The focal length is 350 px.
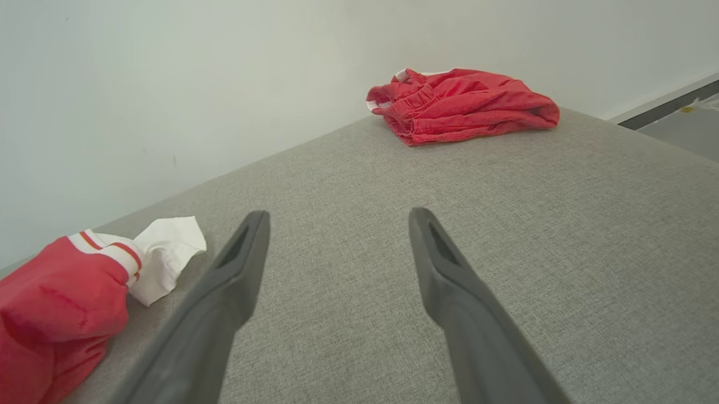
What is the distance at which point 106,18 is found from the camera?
489mm

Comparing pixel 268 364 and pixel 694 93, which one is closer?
pixel 268 364

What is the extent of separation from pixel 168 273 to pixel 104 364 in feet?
0.23

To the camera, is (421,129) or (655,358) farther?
(421,129)

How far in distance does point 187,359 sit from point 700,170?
329mm

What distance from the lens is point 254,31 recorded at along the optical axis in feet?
1.80

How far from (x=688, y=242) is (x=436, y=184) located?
0.16 m

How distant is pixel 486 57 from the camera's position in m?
0.66

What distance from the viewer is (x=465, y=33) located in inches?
24.85

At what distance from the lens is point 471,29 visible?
2.072 feet

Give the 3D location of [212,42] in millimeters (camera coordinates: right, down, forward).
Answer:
(-228, -248, 538)

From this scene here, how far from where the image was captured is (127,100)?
1.766ft

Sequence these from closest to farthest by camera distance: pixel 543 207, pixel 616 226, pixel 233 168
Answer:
pixel 616 226 → pixel 543 207 → pixel 233 168

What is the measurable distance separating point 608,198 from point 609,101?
0.69 meters

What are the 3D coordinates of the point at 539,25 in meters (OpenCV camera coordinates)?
(0.336, -0.331, 0.657)

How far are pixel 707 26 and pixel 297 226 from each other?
104.2 cm

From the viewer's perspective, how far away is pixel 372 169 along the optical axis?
343 mm

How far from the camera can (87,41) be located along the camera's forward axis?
19.40 inches

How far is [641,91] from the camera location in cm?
78.8

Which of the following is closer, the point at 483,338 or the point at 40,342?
the point at 483,338

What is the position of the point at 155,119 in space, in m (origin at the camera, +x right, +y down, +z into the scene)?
(-0.333, -0.135, 0.560)

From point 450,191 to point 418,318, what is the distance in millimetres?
120

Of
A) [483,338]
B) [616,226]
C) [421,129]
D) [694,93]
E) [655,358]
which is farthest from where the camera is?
[694,93]
